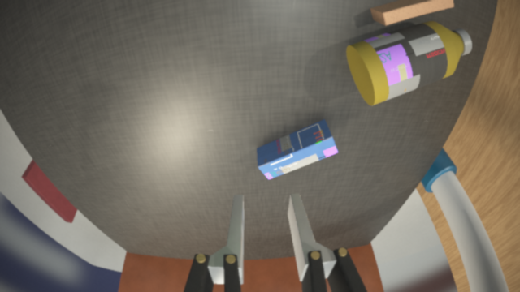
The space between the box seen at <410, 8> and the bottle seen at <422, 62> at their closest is 0.3 in.
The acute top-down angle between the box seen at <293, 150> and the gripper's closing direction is 30 deg.
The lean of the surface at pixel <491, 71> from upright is 0 deg.
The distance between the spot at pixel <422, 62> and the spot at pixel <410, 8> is 2.2 in.
